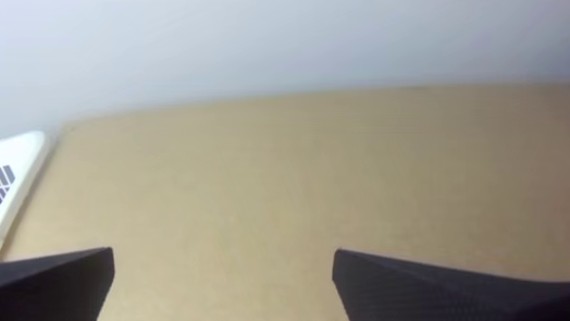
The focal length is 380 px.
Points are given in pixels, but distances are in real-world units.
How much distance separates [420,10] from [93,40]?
60.3 cm

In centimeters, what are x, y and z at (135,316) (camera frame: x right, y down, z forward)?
(-12.1, 13.1, 27.6)

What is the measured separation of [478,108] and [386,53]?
0.206 meters

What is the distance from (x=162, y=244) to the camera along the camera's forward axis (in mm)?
342

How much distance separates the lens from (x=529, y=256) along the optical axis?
0.317m

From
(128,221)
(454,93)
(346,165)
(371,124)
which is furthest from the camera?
(454,93)

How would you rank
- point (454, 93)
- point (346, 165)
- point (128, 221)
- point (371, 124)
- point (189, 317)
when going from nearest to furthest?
point (189, 317), point (128, 221), point (346, 165), point (371, 124), point (454, 93)

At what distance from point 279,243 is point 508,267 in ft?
0.757

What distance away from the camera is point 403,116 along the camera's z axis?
534 mm

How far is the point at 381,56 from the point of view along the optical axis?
0.678 m

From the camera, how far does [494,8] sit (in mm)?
643

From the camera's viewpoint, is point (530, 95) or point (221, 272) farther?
point (530, 95)

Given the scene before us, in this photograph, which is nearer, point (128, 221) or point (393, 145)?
point (128, 221)

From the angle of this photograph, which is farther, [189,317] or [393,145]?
[393,145]

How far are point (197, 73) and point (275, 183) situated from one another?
1.093ft

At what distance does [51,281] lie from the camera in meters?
0.065

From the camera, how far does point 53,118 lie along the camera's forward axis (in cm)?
65.7

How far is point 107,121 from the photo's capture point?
0.542 m

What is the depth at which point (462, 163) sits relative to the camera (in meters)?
0.442

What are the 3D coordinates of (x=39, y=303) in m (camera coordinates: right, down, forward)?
(-0.048, 0.029, 0.059)

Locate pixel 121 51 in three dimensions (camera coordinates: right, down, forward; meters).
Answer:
(-0.287, -0.198, 0.606)

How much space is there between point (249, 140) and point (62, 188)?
0.250m

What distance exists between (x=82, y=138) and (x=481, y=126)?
1.976 ft
